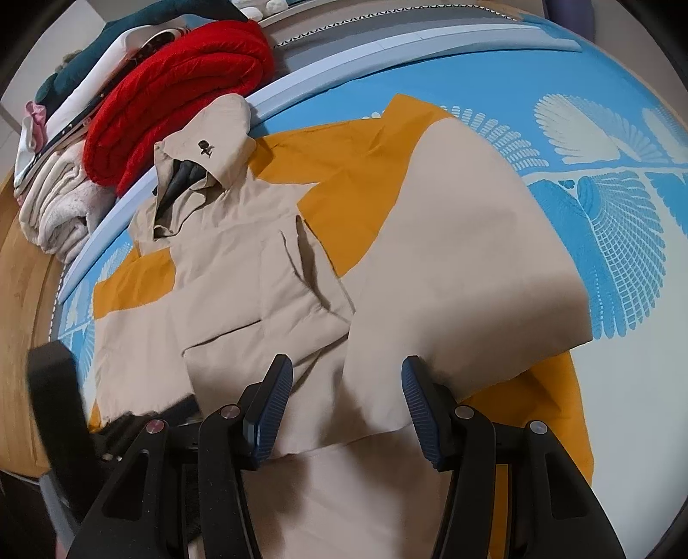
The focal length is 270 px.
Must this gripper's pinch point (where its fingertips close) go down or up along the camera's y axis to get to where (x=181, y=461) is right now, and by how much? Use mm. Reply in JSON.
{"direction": "down", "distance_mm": 19}

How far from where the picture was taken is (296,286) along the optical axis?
213 millimetres

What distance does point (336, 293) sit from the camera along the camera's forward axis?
202mm

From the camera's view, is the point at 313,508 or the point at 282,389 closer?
the point at 282,389

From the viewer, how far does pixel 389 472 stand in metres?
0.139

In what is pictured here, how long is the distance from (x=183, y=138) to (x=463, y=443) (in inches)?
22.99

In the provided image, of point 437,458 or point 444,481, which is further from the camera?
point 444,481

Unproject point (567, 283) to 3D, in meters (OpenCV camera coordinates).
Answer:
(0.082, -0.003, 0.072)

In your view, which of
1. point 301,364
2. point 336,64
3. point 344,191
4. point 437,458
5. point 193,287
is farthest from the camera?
point 336,64

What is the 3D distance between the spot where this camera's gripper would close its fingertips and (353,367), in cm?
2.2

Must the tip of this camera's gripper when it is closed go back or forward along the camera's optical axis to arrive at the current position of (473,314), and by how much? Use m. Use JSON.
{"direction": "back", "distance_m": 0.031}

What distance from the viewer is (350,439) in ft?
0.499

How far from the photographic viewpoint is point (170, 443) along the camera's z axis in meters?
0.060

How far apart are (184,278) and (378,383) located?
0.247m

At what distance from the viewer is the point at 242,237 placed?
0.854 feet

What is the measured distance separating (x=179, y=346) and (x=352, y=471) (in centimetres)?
20.4

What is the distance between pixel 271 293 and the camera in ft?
0.715

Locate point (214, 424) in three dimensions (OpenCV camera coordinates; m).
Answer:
(-0.041, 0.042, 0.069)

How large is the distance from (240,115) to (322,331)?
32.7 cm

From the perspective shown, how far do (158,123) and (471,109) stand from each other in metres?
0.640

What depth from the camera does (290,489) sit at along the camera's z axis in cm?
15.0

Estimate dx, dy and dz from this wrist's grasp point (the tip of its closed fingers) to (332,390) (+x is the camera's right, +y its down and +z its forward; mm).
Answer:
(-9, 31, 44)

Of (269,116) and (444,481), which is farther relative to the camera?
(269,116)

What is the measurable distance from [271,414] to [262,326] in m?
0.136

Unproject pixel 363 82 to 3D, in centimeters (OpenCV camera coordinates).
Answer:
(3.0, -33.5, 33.0)

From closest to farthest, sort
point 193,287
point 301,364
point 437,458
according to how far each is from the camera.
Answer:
point 437,458
point 301,364
point 193,287

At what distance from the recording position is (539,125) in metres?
0.200
